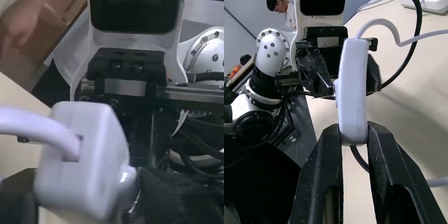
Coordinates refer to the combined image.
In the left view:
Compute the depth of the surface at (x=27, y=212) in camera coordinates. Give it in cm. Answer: 7.8 cm.
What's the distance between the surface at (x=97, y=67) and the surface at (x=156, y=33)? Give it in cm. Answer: About 3.2 cm apart.
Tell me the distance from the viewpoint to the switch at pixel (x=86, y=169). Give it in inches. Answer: It's 3.1 in away.
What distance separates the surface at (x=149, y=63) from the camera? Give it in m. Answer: It's about 0.184 m away.
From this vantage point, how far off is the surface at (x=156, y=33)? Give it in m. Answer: Approximately 0.186 m.
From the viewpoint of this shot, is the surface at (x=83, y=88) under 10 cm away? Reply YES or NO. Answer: NO
